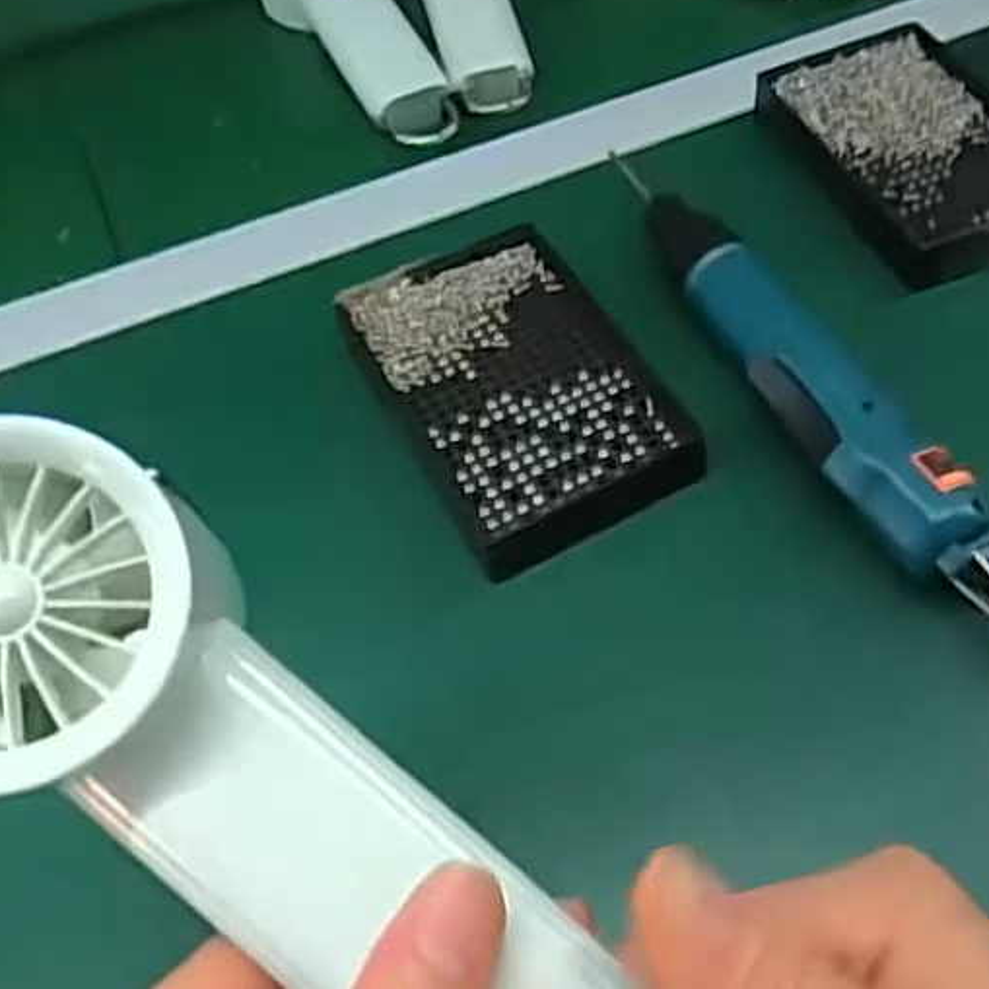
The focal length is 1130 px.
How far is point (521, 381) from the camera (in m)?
0.42
